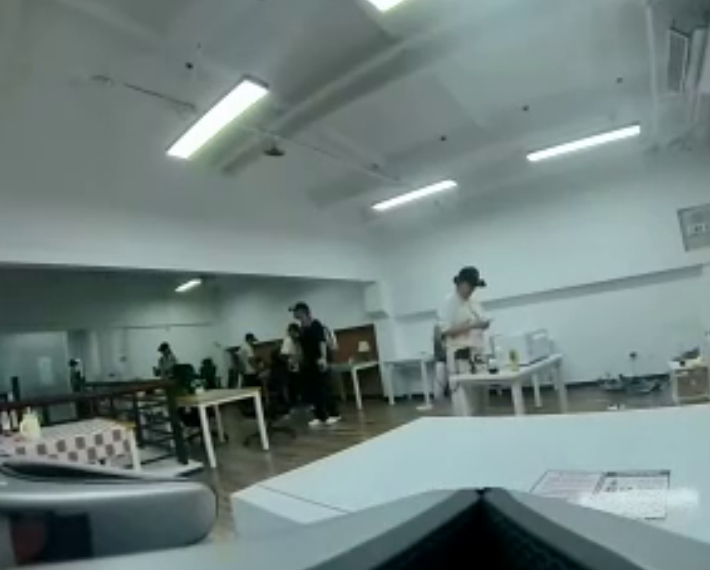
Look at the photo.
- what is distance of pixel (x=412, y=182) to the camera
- Pixel (x=412, y=182) is at a depth of 485 centimetres.
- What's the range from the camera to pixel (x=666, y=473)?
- Pixel (x=666, y=473) sits 17 centimetres from the camera.
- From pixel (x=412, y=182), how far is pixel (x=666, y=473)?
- Going straight from pixel (x=412, y=182) to pixel (x=666, y=473) covers 493 centimetres.
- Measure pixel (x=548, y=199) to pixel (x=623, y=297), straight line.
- The distance of pixel (x=548, y=199) from pixel (x=623, y=297) is about 163 centimetres.
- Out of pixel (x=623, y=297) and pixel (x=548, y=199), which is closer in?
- From the camera's viewpoint, the closer of pixel (x=623, y=297) and pixel (x=548, y=199) is pixel (x=623, y=297).
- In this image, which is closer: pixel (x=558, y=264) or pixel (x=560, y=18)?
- Of pixel (x=560, y=18) and pixel (x=558, y=264), the one nearer the lens is pixel (x=560, y=18).
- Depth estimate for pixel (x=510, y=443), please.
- Along the camera's viewing axis, pixel (x=510, y=443) is 33 centimetres out.
